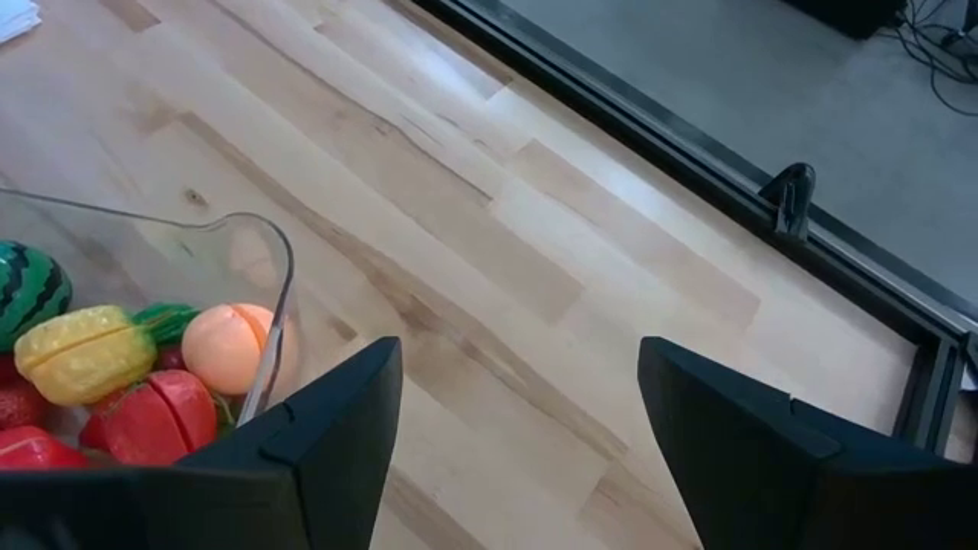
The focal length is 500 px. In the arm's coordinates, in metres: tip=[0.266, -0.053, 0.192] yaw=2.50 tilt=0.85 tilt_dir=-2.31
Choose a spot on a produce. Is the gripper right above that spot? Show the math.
Produce: at (86, 352)
Going straight down, the gripper lands at: (464, 467)
Error right in the picture: about -0.194 m
Error up in the picture: about 0.044 m
Picture right, in the arm's axes = (cos(yaw), sin(yaw)) = (cos(2.50), sin(2.50)) = (-0.801, 0.598)
Picture up, in the arm's axes = (-sin(yaw), cos(yaw)) = (-0.598, -0.801)
Move = error right * picture right + error up * picture up = -0.194 * (-0.801, 0.598) + 0.044 * (-0.598, -0.801) = (0.129, -0.151) m
Goal = tip + move = (0.266, -0.053) + (0.129, -0.151) = (0.395, -0.204) m
Length of the move = sqrt(0.129^2 + (-0.151)^2) = 0.199 m
Lined up (within 0.02 m)? 0.199 >= 0.02, so no
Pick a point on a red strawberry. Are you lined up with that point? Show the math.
Red strawberry: at (25, 407)
Going straight down, the gripper lands at: (464, 467)
Error right in the picture: about -0.224 m
Error up in the picture: about 0.020 m
Picture right, in the arm's axes = (cos(yaw), sin(yaw)) = (cos(2.50), sin(2.50)) = (-0.801, 0.598)
Picture up, in the arm's axes = (-sin(yaw), cos(yaw)) = (-0.598, -0.801)
Move = error right * picture right + error up * picture up = -0.224 * (-0.801, 0.598) + 0.020 * (-0.598, -0.801) = (0.167, -0.150) m
Goal = tip + move = (0.266, -0.053) + (0.167, -0.150) = (0.433, -0.203) m
Length of the move = sqrt(0.167^2 + (-0.150)^2) = 0.224 m
Lined up (within 0.02 m)? 0.224 >= 0.02, so no
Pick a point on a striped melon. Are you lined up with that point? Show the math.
Striped melon: at (35, 284)
Going straight down, the gripper lands at: (464, 467)
Error right in the picture: about -0.229 m
Error up in the picture: about 0.077 m
Picture right, in the arm's axes = (cos(yaw), sin(yaw)) = (cos(2.50), sin(2.50)) = (-0.801, 0.598)
Picture up, in the arm's axes = (-sin(yaw), cos(yaw)) = (-0.598, -0.801)
Move = error right * picture right + error up * picture up = -0.229 * (-0.801, 0.598) + 0.077 * (-0.598, -0.801) = (0.137, -0.199) m
Goal = tip + move = (0.266, -0.053) + (0.137, -0.199) = (0.403, -0.252) m
Length of the move = sqrt(0.137^2 + (-0.199)^2) = 0.242 m
Lined up (within 0.02 m)? 0.242 >= 0.02, so no
